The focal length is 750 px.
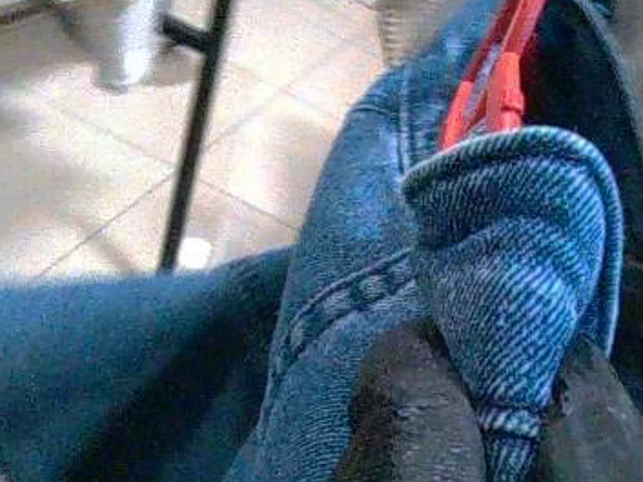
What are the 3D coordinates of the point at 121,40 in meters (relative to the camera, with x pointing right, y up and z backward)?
(-0.155, 0.156, -0.618)

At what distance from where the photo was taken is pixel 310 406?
11.0cm

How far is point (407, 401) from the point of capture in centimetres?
6.7

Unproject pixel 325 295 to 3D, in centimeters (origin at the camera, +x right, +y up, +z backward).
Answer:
(0.1, -0.9, -12.7)

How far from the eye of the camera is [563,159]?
75mm

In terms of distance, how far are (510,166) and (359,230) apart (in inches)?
2.28

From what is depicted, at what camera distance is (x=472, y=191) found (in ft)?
0.26

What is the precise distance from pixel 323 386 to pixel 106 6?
0.51 m

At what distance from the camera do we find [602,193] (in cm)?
7.9

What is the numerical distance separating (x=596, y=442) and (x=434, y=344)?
0.02 metres

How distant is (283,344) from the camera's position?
13.2 centimetres

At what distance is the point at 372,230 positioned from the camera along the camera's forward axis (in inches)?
5.12

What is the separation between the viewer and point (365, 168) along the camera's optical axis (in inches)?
5.80

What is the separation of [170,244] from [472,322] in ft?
3.64

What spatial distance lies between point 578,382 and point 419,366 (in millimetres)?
16

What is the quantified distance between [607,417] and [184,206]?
3.544ft

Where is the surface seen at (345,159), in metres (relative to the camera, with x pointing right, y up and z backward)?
(0.005, 0.017, -0.158)

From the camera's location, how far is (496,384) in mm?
68
